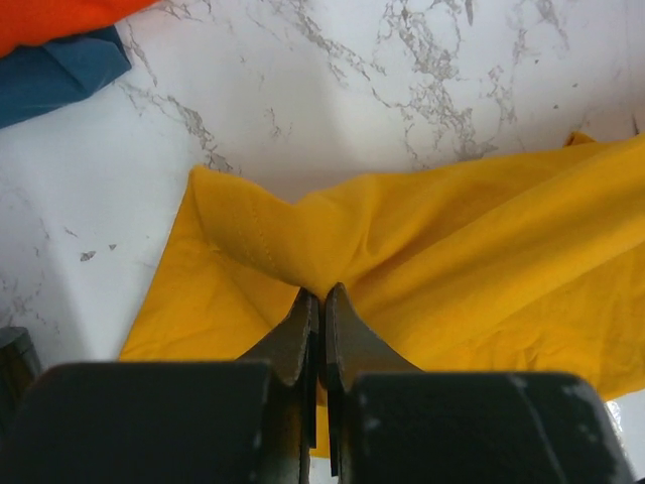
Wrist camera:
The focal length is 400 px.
What's the distance to pixel (19, 242) from the camera position?
A. 0.226 m
B. 0.391 m
C. 0.679 m
D. 1.178 m
Answer: A
Report the point-to-point distance between pixel (394, 122) and pixel (284, 328).
A. 0.137 m
B. 0.206 m
Answer: B
Which one is less deep in the scene, pixel (217, 274) or pixel (559, 47)?
A. pixel (559, 47)
B. pixel (217, 274)
Answer: B
